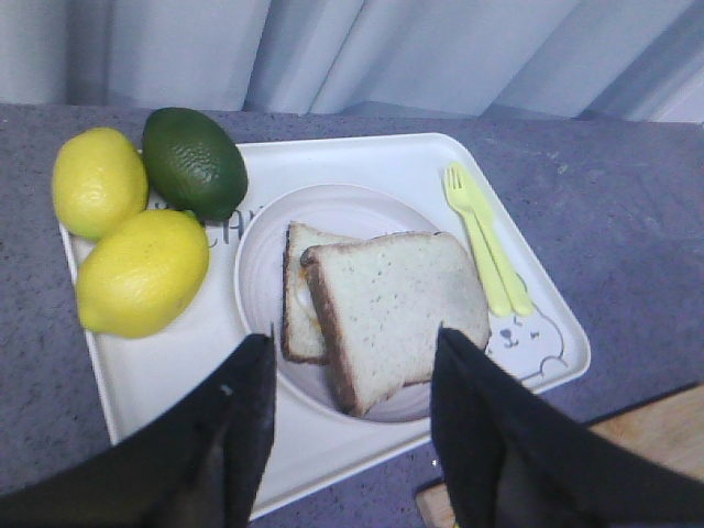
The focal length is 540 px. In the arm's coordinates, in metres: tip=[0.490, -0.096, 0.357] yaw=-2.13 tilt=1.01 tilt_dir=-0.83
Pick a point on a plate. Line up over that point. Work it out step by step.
Plate: at (355, 211)
Going straight down, the gripper lands at: (163, 524)
Offset right in the picture ≈ 0.107 m
Offset up in the picture ≈ 0.240 m
Picture right, in the arm's axes = (cos(yaw), sin(yaw)) = (cos(-2.13), sin(-2.13)) = (-0.531, -0.848)
Picture up, in the arm's axes = (-sin(yaw), cos(yaw)) = (0.848, -0.531)
Move = offset right · picture right + offset up · picture up = 0.107 · (-0.531, -0.848) + 0.240 · (0.848, -0.531) = (0.147, -0.218) m
New position = tip + move = (0.490, -0.096) + (0.147, -0.218) = (0.637, -0.314) m
Distance to move = √(0.147² + (-0.218)²) = 0.263 m
Lined up before moving (within 0.02 m)? 0.263 ≥ 0.02, so no
